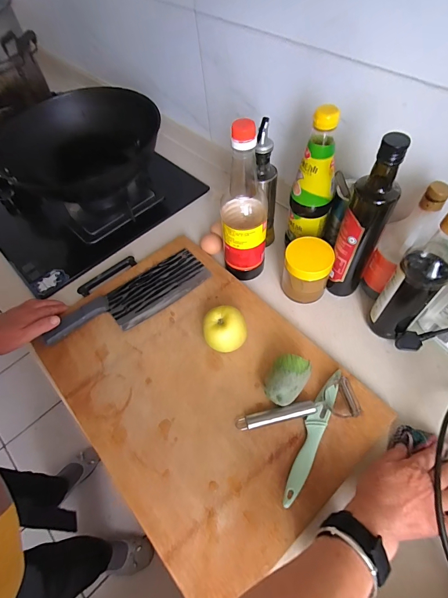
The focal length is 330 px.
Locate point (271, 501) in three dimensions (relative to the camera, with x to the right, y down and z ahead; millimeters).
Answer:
(59, 252, 407)

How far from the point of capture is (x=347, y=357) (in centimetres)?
53.9

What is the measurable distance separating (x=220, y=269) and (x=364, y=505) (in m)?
0.418

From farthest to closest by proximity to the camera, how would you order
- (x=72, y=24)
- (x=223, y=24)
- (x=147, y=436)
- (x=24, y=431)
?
1. (x=24, y=431)
2. (x=72, y=24)
3. (x=223, y=24)
4. (x=147, y=436)

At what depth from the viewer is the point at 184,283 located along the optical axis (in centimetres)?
61.1

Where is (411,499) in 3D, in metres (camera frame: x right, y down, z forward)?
(0.212, 0.227, 0.372)

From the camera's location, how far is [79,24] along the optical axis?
0.986 metres

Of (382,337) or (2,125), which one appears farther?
(2,125)

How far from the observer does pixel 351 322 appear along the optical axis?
0.565m

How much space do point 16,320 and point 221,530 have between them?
42.4 centimetres

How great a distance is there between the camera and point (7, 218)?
0.901m

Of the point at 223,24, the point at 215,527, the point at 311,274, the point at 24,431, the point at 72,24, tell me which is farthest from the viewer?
the point at 24,431

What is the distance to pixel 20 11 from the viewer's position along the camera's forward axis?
3.670 feet

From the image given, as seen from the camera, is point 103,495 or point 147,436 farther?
point 103,495

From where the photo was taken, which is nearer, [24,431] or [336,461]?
[336,461]

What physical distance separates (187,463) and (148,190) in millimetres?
615

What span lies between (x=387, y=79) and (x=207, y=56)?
41.9cm

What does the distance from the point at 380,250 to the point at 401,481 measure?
318mm

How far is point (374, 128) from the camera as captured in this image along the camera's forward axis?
484mm

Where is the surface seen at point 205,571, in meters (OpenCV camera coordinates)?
(-0.021, 0.311, 0.375)

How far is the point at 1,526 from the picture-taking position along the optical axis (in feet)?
0.841

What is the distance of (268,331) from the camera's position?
0.548 metres

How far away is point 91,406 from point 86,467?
80.9 centimetres
